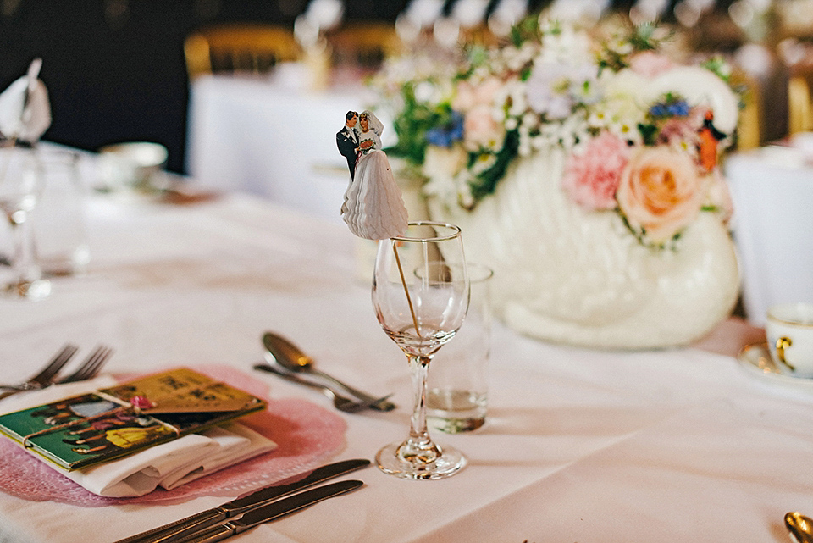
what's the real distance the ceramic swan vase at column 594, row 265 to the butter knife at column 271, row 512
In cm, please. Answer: Straight line: 36.6 centimetres.
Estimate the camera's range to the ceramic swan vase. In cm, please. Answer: Somewhere near 99.1 centimetres.
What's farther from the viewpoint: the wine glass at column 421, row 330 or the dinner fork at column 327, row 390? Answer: The dinner fork lies farther out.
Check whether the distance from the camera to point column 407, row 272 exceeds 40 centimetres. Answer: yes
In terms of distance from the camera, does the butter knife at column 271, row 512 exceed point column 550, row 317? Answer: no
